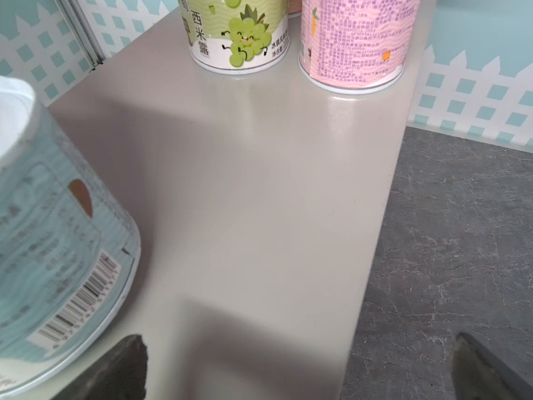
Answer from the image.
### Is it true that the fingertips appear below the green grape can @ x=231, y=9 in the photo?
Yes.

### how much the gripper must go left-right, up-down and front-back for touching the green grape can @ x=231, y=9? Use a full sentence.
The move that takes the tool tip to the green grape can @ x=231, y=9, in its own frame, is 0.037 metres to the left, 0.089 metres up and 0.144 metres forward.

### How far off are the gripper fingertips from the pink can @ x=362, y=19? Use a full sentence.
The distance from the fingertips to the pink can @ x=362, y=19 is 0.153 metres.

